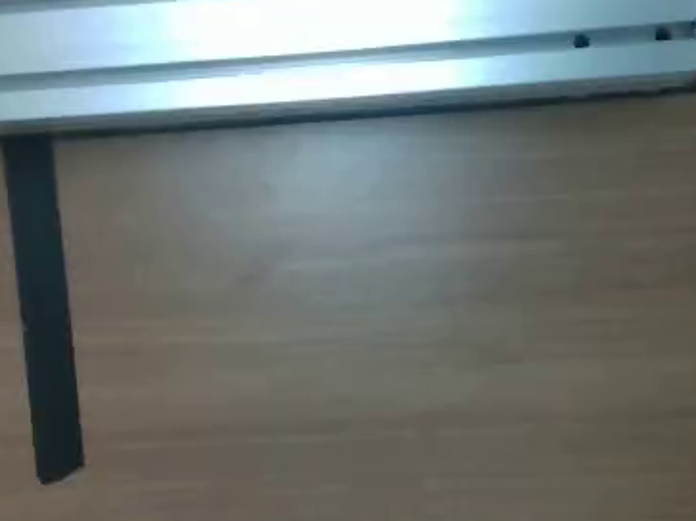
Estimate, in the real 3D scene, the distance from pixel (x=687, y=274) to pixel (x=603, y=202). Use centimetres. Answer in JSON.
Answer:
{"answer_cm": 4.8}
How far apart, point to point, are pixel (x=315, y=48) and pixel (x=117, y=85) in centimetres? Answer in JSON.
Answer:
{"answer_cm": 8.3}
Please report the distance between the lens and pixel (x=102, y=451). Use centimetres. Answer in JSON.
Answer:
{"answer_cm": 54.2}
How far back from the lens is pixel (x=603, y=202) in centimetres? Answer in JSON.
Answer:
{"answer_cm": 50.2}
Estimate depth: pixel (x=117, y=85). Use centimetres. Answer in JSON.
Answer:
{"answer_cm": 48.0}
